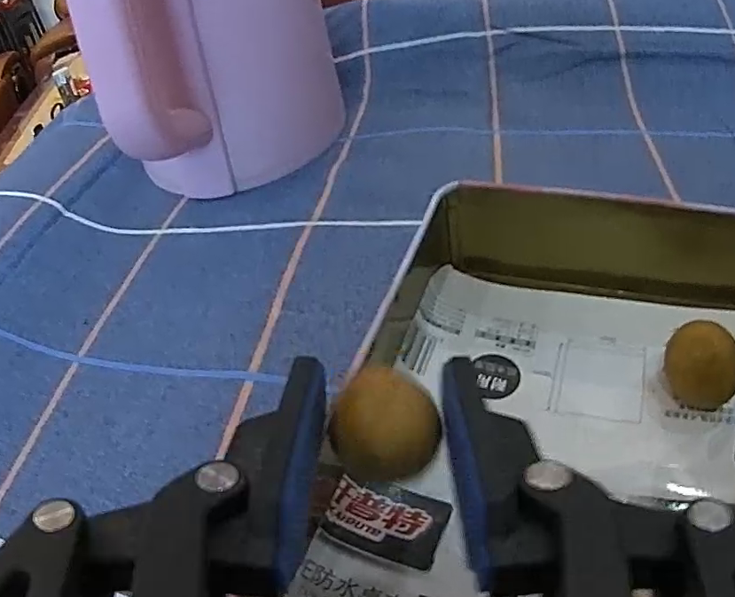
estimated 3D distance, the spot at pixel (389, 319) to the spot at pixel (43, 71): 324.1 cm
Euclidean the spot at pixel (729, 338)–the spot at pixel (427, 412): 11.2 cm
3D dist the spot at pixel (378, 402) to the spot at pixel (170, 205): 23.5 cm
